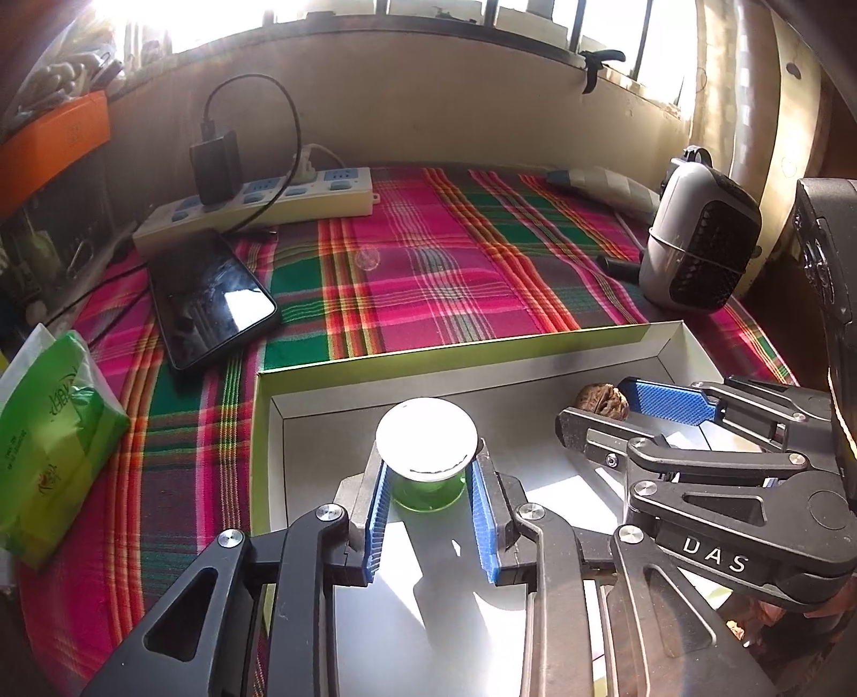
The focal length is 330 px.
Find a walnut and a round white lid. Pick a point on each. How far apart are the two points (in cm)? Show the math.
Walnut: at (602, 398), depth ≈ 13.9 cm
Round white lid: at (427, 439), depth ≈ 11.0 cm
Offset across the image ≈ 8.3 cm
Depth offset = 13.9 - 11.0 = 2.9 cm
Distance = sqrt(offset across the image^2 + depth offset^2) = sqrt(8.3^2 + 2.9^2) = 8.8 cm
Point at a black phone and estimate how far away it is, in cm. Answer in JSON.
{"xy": [212, 306], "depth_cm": 17.7}
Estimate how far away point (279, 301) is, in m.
0.195
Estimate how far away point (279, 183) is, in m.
0.267
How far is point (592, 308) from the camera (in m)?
0.222
